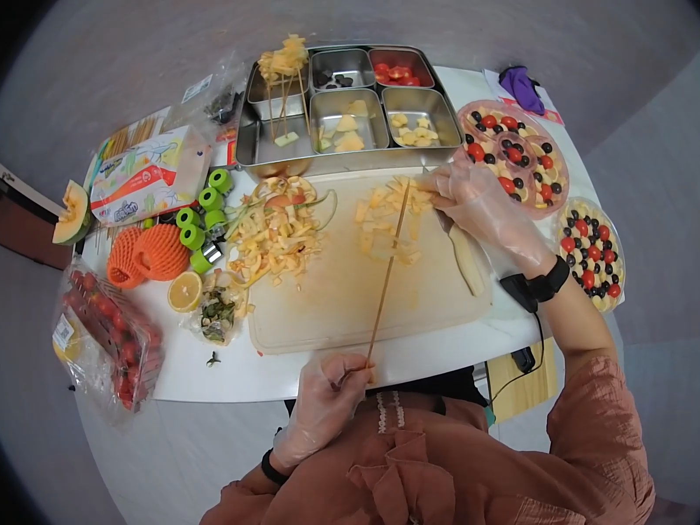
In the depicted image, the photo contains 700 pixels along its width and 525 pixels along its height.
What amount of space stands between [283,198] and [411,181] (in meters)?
0.183

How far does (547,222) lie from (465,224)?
209mm

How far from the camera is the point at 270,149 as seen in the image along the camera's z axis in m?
0.461

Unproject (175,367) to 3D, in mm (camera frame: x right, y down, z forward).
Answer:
(-258, 150, 312)

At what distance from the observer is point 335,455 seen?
0.231 meters

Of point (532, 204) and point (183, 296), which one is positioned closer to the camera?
point (183, 296)

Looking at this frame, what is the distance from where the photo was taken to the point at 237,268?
344 mm

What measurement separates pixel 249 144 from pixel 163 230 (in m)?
0.203

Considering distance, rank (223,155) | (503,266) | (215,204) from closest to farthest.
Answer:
(503,266), (215,204), (223,155)

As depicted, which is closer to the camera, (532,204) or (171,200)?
(171,200)

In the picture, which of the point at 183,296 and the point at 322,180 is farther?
the point at 322,180

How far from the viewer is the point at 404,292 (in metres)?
0.336

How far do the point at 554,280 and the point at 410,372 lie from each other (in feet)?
0.702

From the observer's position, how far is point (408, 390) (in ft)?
1.370

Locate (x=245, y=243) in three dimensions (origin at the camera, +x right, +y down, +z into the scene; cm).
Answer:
(-14.0, -2.6, 34.3)

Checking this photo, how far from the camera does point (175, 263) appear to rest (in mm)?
310

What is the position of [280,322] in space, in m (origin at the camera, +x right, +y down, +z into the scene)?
(-0.090, 0.077, 0.332)

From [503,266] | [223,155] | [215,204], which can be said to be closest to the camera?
[503,266]

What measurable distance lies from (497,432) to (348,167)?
50.08 inches

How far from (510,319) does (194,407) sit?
1122 mm

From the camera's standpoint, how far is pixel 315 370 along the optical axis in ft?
0.857

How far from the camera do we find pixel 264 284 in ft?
1.127

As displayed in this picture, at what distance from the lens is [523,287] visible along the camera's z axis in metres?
0.300
